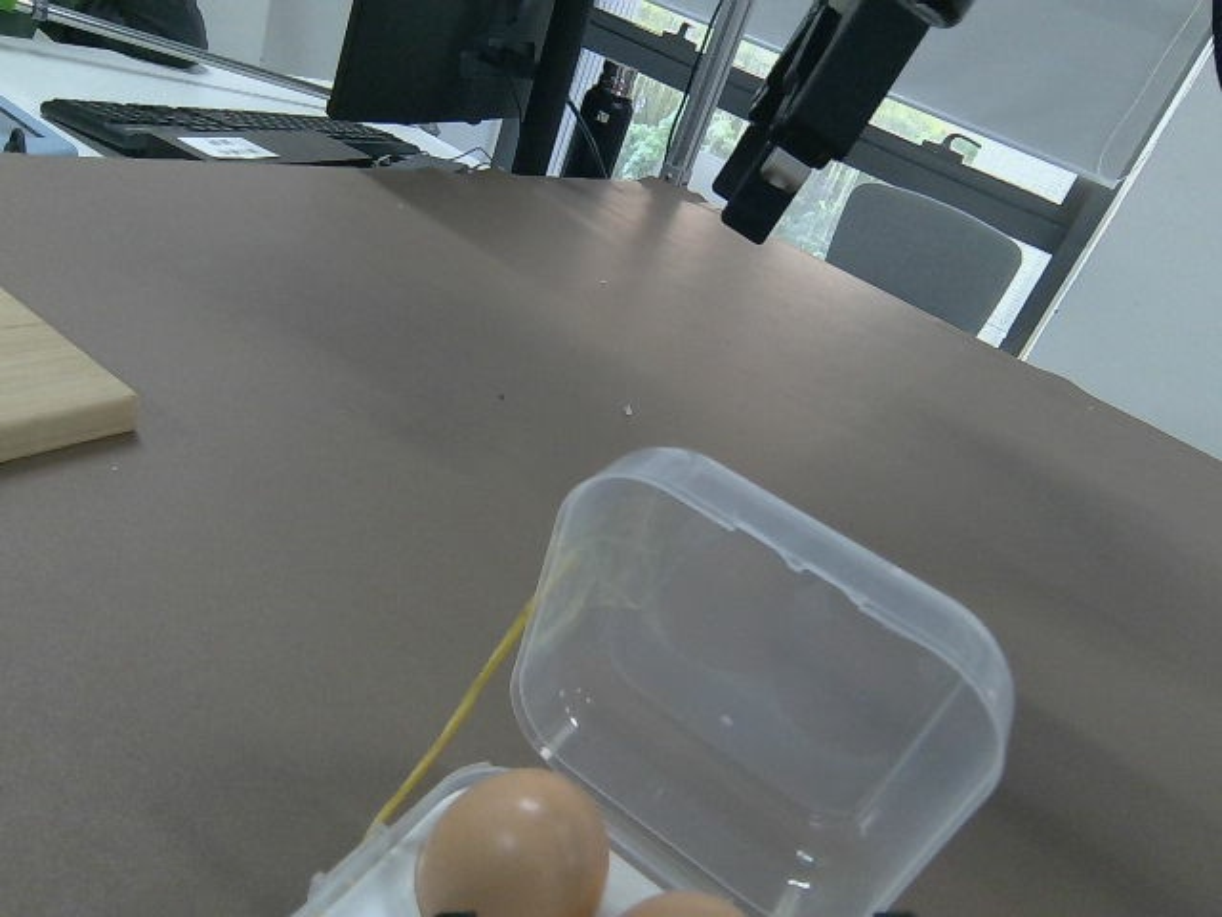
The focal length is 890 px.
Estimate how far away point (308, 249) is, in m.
0.590
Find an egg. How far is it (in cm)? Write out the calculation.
Location: (520, 849)
Edge pixels: (424, 842), (608, 842)
Size in the image = 608 - 424 = 184 px
True size ≈ 4.0 cm
Depth = focal length × true size / size in the image = 890 × 4.0 / 184 = 19.3 cm
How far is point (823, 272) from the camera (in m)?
1.116
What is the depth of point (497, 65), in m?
0.988
